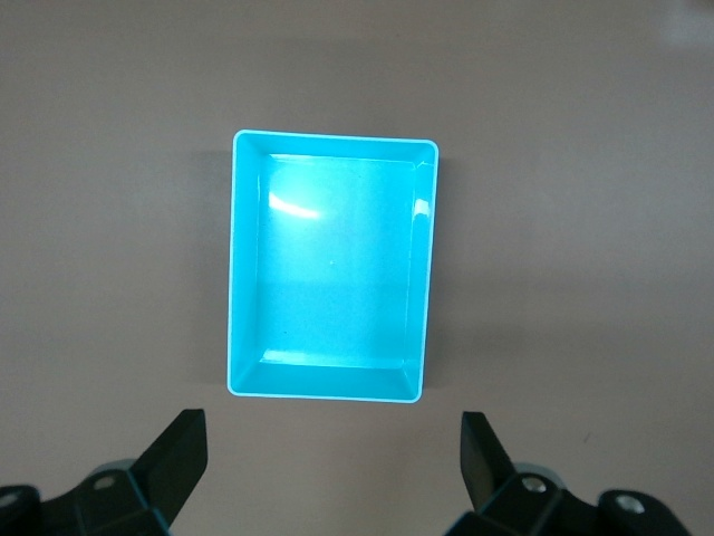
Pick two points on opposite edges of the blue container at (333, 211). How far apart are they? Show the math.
Actual size ~ 32.3 cm
Edge pixels: (322, 398), (336, 136)
Size in pixels = sqrt((336 - 322)**2 + (398 - 136)**2) = 262 px
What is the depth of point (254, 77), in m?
0.592
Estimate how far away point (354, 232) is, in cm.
61.8
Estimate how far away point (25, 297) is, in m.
0.612
